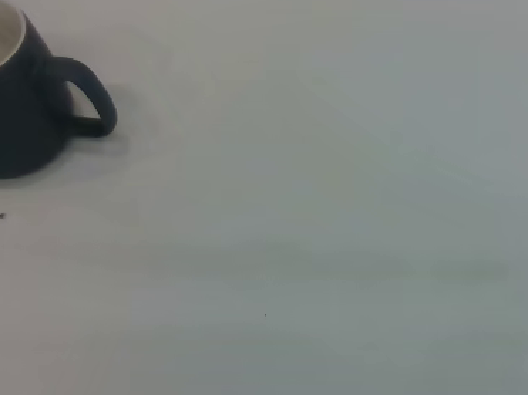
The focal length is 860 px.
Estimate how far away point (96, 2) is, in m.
0.64
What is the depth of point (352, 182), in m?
0.56
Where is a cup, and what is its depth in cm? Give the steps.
Pixel: (12, 121)
Endpoints: (32, 24), (32, 171)
Size in pixels = 171 − 24 = 147 px
Actual size ≈ 9.5 cm
Distance = focal length × actual size ÷ size in pixels = 860 × 9.5 ÷ 147 = 55.6 cm
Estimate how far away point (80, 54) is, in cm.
61.3
